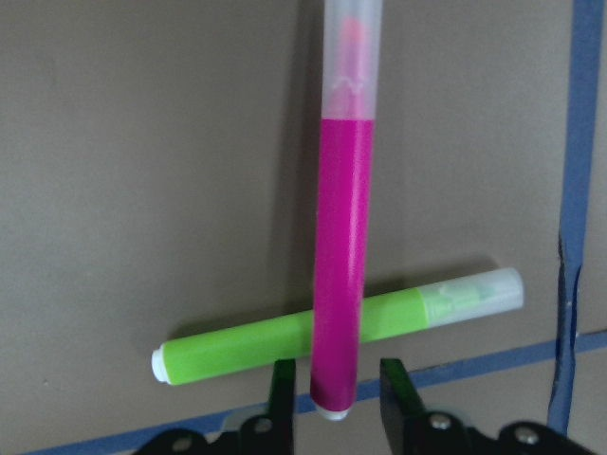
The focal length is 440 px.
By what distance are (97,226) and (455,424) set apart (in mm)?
123

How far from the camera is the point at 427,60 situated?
0.134m

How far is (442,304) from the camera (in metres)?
0.154

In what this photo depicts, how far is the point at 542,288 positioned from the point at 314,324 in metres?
0.095

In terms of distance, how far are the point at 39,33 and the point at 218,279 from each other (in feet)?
0.299

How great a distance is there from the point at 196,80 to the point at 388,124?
6.0 centimetres

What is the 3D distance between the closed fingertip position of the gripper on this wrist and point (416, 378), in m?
0.042

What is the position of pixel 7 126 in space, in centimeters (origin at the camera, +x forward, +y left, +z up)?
(13.0, 8.9, 3.0)

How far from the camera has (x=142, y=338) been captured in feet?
0.538

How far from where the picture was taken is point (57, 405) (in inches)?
6.79

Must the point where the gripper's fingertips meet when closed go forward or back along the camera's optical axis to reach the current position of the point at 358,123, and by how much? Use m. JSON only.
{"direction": "back", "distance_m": 0.039}

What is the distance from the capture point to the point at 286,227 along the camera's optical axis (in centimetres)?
15.2

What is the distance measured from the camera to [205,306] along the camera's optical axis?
0.528 feet

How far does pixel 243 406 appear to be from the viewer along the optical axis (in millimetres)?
181

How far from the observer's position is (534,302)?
0.572 feet

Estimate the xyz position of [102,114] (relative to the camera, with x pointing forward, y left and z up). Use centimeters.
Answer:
(13.2, 6.1, 3.4)

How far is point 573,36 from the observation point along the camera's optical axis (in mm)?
135

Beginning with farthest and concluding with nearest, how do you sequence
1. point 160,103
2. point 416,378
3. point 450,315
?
point 416,378 > point 450,315 > point 160,103

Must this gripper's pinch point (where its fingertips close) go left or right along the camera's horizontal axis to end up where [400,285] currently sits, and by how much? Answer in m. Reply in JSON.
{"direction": "right", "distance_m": 0.024}

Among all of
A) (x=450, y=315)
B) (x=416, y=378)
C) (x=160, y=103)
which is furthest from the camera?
(x=416, y=378)

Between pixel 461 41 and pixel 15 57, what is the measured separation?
0.424ft

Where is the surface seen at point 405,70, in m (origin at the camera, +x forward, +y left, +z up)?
(0.135, -0.031, 0.048)

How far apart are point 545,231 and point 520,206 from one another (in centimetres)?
1.6

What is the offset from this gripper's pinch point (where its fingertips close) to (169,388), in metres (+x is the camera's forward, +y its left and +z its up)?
(0.014, 0.066, -0.006)

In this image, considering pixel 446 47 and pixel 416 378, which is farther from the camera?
pixel 416 378

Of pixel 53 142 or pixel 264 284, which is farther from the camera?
pixel 264 284

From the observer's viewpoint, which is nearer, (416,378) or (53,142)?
(53,142)
